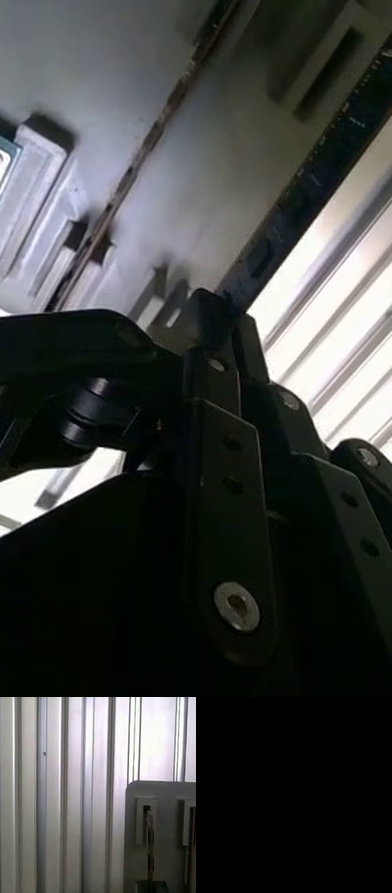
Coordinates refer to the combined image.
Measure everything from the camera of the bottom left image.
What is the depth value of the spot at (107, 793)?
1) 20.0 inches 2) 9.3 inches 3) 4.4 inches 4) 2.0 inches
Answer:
2)
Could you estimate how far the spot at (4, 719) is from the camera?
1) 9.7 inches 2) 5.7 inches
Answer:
1)
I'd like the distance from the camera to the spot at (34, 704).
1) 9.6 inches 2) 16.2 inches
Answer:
1)
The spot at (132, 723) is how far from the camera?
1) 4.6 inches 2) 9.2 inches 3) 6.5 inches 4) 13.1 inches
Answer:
2)
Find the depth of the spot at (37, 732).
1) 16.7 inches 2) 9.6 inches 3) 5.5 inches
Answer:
2)
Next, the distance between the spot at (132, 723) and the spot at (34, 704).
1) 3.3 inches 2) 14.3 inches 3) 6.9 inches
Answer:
1)
